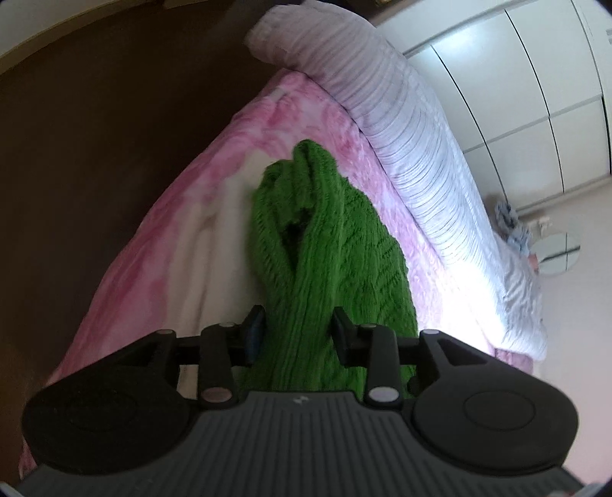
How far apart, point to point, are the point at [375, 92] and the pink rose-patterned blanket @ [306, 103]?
around 0.145 m
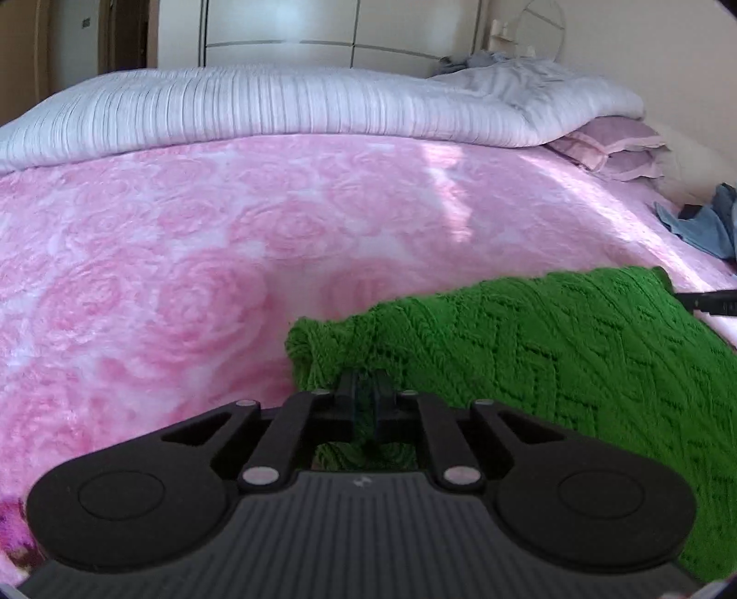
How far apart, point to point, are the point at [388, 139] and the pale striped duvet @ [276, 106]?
around 0.219 m
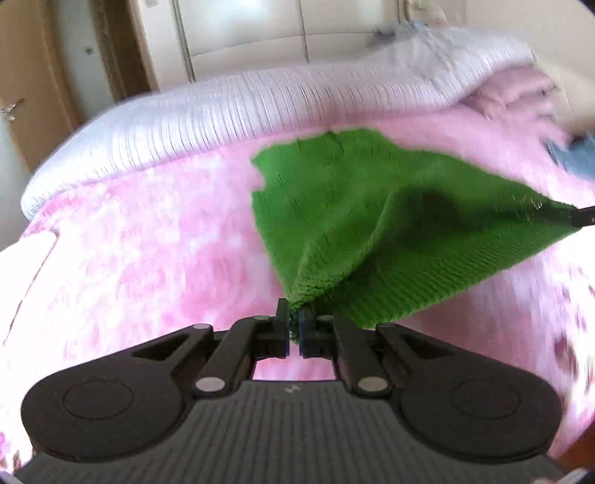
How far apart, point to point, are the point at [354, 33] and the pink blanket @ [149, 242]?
around 1.974 m
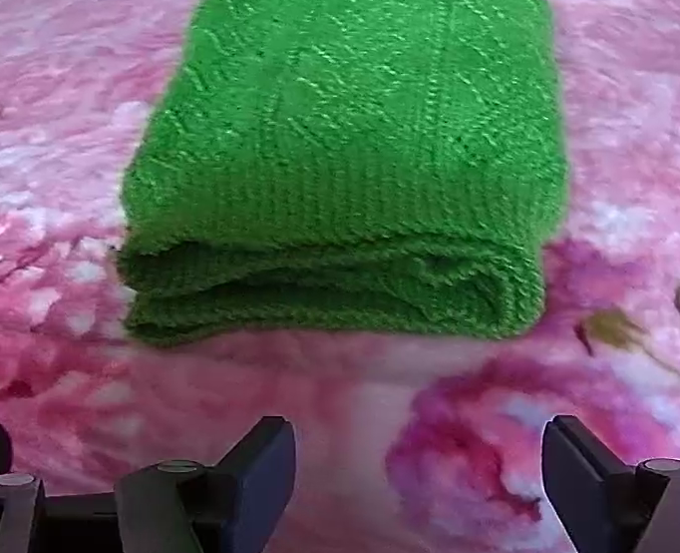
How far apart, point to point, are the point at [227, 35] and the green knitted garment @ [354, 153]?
around 0.148 m
